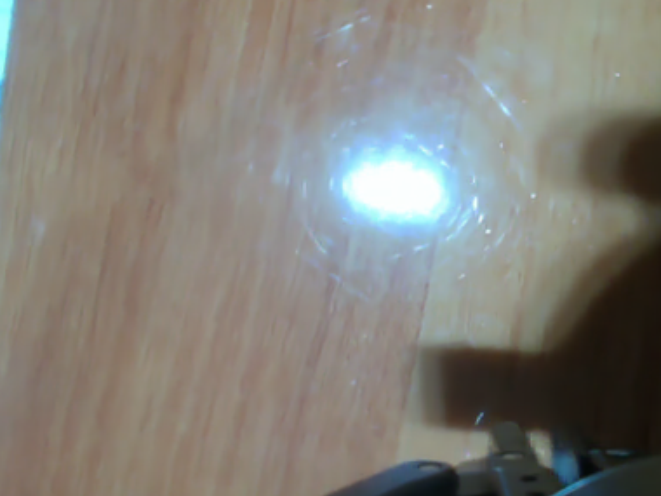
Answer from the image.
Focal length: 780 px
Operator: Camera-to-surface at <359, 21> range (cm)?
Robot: 27.0 cm
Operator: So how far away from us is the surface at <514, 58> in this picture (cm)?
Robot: 26.1 cm
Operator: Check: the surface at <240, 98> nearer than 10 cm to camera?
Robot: No
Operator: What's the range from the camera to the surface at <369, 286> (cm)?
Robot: 27.7 cm
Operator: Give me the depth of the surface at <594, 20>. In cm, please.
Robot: 25.4 cm
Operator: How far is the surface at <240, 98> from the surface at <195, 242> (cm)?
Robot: 5.4 cm
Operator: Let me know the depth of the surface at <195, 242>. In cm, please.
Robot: 28.8 cm
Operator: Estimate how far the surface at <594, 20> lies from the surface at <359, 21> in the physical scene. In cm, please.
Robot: 7.8 cm
